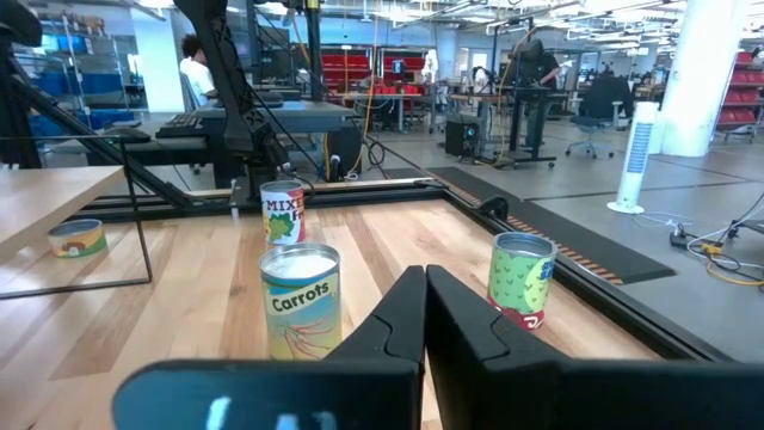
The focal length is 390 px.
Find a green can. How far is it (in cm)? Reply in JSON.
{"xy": [523, 281], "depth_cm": 38.2}
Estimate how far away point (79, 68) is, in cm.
392.4
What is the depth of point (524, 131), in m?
5.142
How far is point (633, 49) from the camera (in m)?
5.024
